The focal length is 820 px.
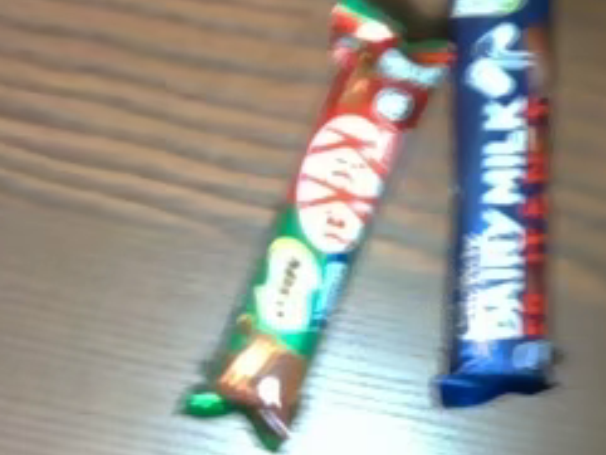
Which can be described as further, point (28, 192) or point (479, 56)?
point (28, 192)

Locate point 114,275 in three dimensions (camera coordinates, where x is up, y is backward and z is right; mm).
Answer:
(-16, -291, -60)

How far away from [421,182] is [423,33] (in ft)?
0.156

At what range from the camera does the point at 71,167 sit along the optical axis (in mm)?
290

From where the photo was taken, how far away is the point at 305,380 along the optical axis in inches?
10.86

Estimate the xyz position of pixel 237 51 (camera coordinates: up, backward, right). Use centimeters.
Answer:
(5.6, -27.4, -1.9)

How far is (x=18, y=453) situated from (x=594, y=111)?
8.90 inches

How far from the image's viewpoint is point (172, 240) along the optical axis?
286 millimetres

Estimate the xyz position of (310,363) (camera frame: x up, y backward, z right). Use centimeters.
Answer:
(-4.4, -26.9, 0.4)

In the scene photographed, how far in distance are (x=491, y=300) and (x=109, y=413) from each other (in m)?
0.137

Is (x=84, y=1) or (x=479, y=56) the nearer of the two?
(x=479, y=56)

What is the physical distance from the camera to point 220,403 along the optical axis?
0.915ft

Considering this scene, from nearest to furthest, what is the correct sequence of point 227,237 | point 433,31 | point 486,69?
point 486,69, point 433,31, point 227,237

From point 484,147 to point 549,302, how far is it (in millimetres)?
59

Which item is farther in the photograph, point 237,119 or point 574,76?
point 237,119

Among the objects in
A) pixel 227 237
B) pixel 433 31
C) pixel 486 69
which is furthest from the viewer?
pixel 227 237

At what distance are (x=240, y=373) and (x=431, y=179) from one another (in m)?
0.086

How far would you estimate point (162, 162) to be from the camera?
0.283m

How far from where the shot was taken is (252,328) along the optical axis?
0.863 ft

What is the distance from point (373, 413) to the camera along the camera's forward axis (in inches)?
10.97

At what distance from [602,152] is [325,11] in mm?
100

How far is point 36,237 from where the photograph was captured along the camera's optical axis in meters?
0.295

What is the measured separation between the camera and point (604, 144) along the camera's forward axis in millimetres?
252
